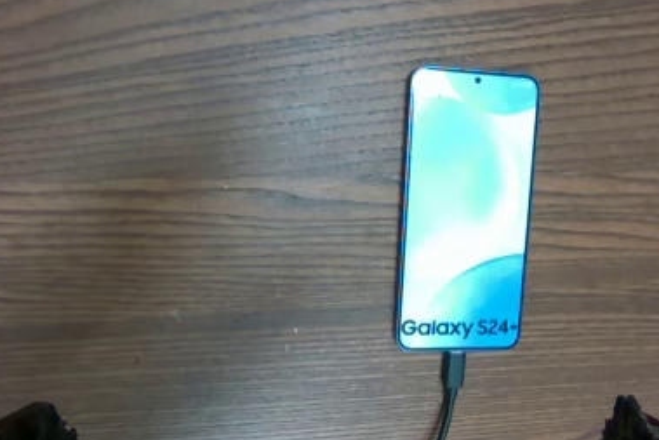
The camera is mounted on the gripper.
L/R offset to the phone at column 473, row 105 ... 72 millimetres to the right
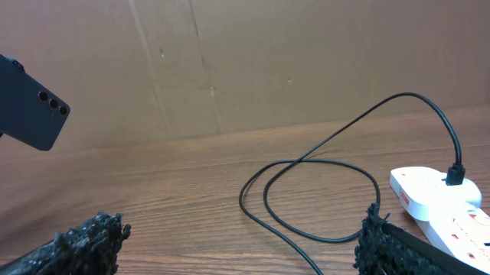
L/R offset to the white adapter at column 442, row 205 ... 214 millimetres to the right
